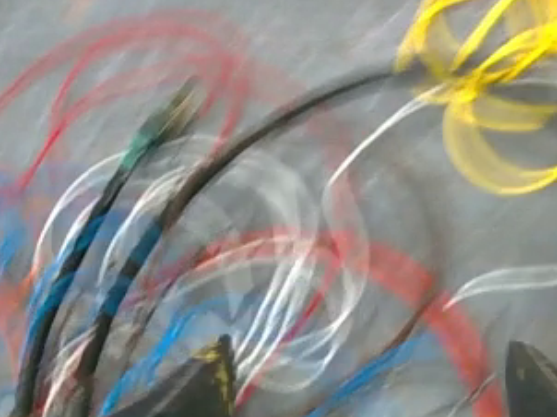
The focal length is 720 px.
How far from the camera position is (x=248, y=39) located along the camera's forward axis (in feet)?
1.169

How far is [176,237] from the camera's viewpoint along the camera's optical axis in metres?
0.326

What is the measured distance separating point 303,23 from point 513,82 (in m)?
0.107

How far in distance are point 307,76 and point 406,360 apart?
140mm

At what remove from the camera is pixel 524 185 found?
10.65 inches

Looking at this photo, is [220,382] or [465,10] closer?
[220,382]

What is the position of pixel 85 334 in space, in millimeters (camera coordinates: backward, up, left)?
(-324, -55, 83)

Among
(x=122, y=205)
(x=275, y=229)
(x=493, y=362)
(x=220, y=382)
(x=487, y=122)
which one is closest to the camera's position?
(x=220, y=382)

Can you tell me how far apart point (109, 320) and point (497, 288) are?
166 millimetres

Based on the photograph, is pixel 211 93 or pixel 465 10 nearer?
pixel 465 10

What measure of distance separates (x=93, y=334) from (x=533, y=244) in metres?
0.190

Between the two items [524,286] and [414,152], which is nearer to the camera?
[524,286]

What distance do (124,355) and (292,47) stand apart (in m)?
0.158

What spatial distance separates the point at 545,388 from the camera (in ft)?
0.370

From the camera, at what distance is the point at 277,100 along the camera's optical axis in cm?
33.6

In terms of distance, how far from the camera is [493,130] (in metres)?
0.285

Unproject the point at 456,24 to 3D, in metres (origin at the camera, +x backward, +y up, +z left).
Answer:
(-0.310, 0.079, -0.077)

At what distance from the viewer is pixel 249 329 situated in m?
0.295

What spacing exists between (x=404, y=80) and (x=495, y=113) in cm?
4.4

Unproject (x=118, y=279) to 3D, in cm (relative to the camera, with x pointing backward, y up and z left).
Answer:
(-32.8, -3.2, 6.9)

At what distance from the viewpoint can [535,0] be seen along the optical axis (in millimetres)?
298

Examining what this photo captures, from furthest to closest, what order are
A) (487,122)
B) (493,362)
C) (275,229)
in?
(275,229) > (487,122) > (493,362)

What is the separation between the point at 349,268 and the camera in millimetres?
287
